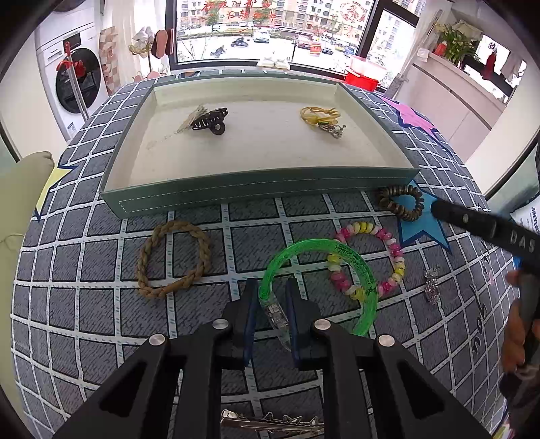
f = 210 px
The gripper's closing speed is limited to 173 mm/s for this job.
What's the length of the vector from the spot at pixel 375,319 to the point located at 257,194 (centimeters)? Just the number.
12.9
Are the camera and the point located at 257,194 less than 10 centimetres apart? (Y/N)
N.
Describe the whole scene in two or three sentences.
A dark green box with a pale interior sits on a dark cloth with a light grid pattern, holding a few small pieces of jewellery. Bracelets and other bands, including a bright green one, lie on the cloth in front of it, with dark gripper fingers at the bottom edge. Behind the table are a window and a washing machine, and a hand is visible at the right edge.
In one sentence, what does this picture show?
It shows a robot-style gripper over a table where bracelets and small jewellery lie on a dark grid-patterned cloth, in front of a green box.
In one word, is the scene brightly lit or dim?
Bright
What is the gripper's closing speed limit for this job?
The closing speed limit is 173 mm/s.
